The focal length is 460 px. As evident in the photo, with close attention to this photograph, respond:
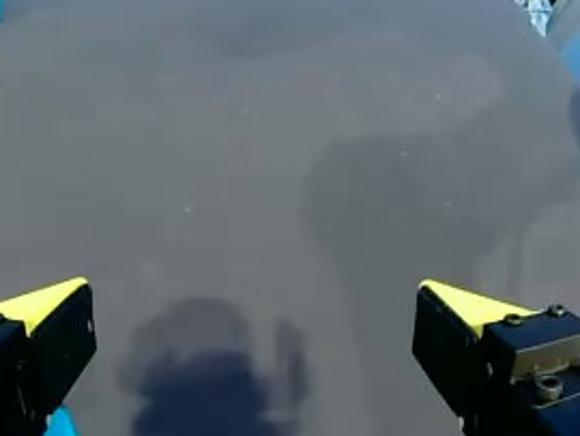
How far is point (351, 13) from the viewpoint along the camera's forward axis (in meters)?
0.464

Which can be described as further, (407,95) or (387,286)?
(407,95)

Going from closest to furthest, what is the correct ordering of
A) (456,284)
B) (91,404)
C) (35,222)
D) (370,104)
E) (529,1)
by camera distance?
(91,404) → (35,222) → (456,284) → (370,104) → (529,1)

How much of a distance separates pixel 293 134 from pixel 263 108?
0.037 metres

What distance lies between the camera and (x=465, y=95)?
1.466 feet

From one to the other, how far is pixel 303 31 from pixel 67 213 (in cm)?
29.7

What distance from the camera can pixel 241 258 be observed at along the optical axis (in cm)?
36.0

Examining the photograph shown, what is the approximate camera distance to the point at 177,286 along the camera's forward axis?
34.6 cm

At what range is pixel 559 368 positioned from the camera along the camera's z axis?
0.075 metres

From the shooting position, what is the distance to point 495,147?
0.430m

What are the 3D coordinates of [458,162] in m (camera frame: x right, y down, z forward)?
(0.164, -0.048, 0.418)

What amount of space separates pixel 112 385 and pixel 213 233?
0.148m

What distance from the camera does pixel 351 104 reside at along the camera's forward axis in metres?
0.423

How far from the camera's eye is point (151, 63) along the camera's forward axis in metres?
0.407

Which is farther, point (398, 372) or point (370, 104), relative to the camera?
point (370, 104)

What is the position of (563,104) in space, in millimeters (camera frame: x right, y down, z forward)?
(334, -118, 467)

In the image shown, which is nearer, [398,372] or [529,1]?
[398,372]

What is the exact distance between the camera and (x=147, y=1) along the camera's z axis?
432 millimetres

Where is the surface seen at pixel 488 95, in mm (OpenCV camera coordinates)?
(220, -124, 452)

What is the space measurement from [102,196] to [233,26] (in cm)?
22.1

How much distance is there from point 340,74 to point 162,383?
326mm

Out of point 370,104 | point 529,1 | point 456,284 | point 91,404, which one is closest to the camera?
point 91,404

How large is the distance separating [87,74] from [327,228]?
0.886ft
